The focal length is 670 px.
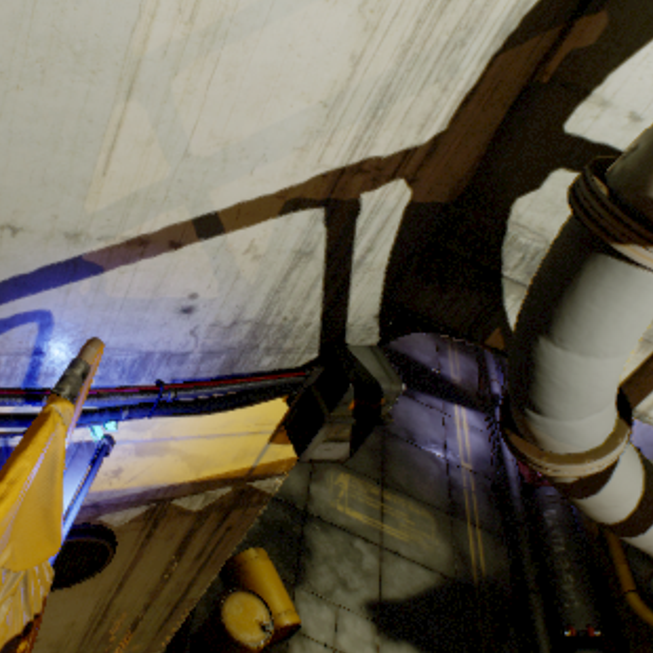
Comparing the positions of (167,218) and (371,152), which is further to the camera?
(371,152)

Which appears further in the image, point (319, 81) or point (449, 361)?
point (449, 361)

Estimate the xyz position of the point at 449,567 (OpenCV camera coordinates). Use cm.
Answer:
(208, 434, 1335)

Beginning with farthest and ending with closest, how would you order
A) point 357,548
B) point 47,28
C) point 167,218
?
point 357,548
point 167,218
point 47,28

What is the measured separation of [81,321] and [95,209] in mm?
715

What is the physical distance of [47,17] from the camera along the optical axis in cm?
220

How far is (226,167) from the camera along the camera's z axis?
3072mm

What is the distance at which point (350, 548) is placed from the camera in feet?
41.0

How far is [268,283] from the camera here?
3804 mm

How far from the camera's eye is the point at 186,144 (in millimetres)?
2873

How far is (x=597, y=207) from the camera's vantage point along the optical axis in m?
2.88

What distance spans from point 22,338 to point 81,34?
63.4 inches

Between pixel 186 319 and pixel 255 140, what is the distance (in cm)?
115

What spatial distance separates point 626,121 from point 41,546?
3.52 meters

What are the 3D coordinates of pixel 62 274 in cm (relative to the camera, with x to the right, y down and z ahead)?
(-128, -25, 306)

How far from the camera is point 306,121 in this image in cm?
310

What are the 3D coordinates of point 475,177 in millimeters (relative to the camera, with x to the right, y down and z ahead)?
(790, -847, 3950)

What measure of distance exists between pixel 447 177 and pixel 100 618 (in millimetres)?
4955

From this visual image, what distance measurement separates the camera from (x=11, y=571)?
2929 mm

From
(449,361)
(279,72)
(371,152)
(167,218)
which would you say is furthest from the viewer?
(449,361)

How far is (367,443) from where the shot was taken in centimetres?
1477

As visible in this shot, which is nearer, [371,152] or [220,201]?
[220,201]

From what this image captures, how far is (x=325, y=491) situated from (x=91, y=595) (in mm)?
7782
